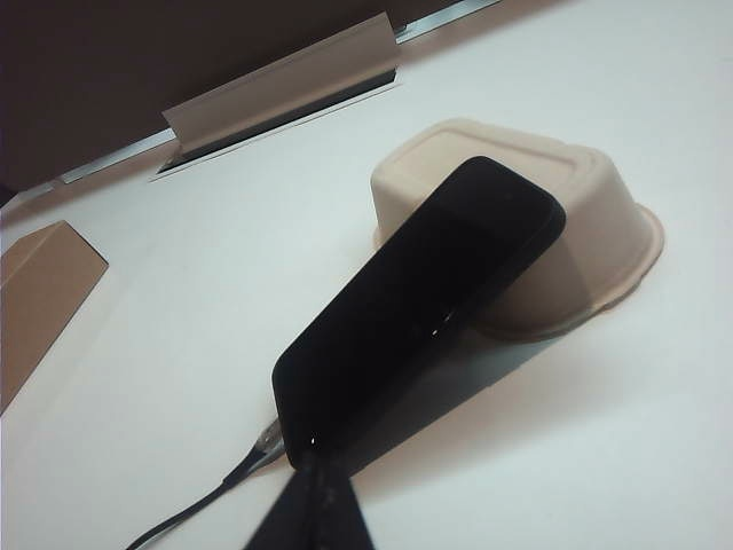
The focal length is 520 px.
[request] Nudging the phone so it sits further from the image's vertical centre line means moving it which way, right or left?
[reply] right
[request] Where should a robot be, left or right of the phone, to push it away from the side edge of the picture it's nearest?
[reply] right
